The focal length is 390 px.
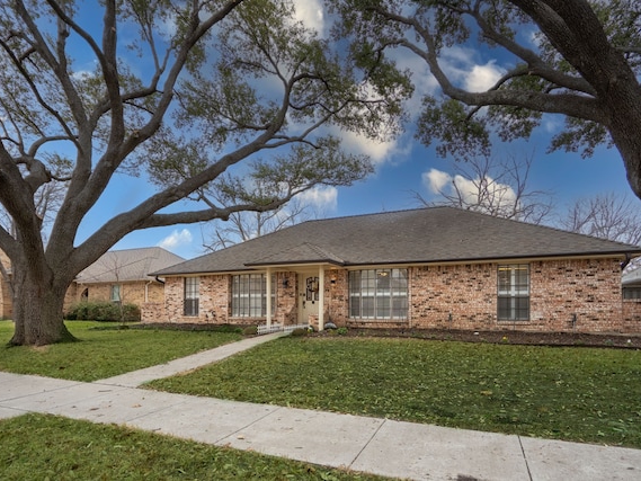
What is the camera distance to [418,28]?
10599mm

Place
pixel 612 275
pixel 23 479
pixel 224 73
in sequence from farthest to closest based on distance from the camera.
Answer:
pixel 224 73 > pixel 612 275 > pixel 23 479

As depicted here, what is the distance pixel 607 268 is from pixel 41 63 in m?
19.3

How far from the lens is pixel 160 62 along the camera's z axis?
1369cm

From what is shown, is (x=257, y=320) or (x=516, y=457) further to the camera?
(x=257, y=320)

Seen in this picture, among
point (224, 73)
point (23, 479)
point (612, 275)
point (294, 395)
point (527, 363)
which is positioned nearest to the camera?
point (23, 479)

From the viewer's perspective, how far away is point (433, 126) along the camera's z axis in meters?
12.4

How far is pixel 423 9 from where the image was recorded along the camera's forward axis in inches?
413

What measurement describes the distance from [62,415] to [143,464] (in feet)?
7.41

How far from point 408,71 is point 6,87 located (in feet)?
44.8

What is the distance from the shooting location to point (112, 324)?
64.7 ft

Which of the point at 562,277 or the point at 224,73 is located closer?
the point at 562,277

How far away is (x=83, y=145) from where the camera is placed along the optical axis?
1231 cm

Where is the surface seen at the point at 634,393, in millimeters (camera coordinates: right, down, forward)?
(4471, 2179, 5534)

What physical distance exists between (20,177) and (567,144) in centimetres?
1604

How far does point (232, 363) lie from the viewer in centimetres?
819

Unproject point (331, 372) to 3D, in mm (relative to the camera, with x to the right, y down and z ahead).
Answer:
(207, 2377, 7091)

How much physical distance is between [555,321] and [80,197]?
14697mm

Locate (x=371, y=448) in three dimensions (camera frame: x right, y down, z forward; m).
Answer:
(0.48, 1.95, 3.68)

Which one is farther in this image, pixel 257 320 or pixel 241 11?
pixel 257 320

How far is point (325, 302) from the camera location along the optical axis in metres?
14.3

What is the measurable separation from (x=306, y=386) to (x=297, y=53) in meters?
11.7

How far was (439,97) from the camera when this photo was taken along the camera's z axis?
12365 millimetres
